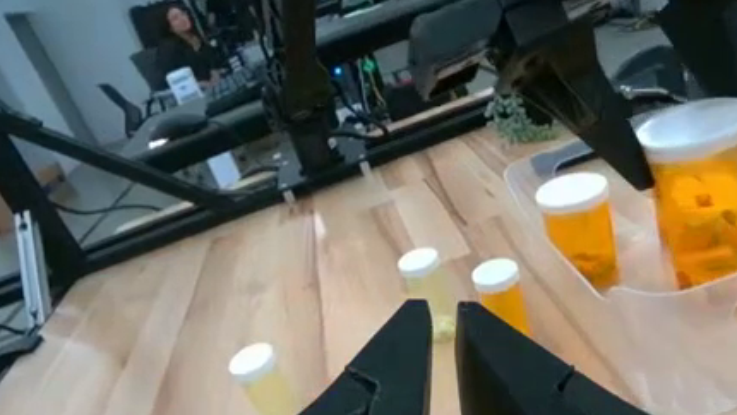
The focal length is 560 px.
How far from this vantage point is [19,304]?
2.488ft

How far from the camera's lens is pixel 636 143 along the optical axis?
0.780ft

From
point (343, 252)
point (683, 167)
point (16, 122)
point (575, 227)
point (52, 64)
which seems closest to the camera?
point (683, 167)

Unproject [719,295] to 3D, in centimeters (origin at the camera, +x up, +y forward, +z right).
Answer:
(-3.8, 22.8, 15.1)

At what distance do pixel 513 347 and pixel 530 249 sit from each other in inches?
14.81

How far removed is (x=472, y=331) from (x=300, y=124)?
0.65 metres

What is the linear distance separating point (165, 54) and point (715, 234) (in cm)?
448.2

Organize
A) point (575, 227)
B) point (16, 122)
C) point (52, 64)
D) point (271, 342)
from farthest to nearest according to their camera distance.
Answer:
point (52, 64)
point (16, 122)
point (271, 342)
point (575, 227)

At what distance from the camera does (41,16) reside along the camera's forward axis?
177.09 inches

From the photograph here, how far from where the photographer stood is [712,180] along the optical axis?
22.6cm

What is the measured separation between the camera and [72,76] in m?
4.65

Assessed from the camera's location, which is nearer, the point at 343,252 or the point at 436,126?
the point at 343,252

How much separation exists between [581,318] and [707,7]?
196mm

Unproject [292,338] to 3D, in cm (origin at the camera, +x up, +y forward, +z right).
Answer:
(-10.6, 44.5, -6.1)

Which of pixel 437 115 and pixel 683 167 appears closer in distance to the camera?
pixel 683 167

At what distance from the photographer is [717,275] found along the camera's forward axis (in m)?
0.24

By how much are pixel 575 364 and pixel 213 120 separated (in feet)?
3.05

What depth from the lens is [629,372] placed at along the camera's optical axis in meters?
0.29

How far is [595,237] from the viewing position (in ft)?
1.12

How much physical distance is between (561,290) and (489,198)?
183 millimetres

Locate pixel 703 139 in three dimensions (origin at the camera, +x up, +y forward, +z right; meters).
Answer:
(0.028, 0.220, 0.138)

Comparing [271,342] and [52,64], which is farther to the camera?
[52,64]

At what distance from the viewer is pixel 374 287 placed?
0.47 metres
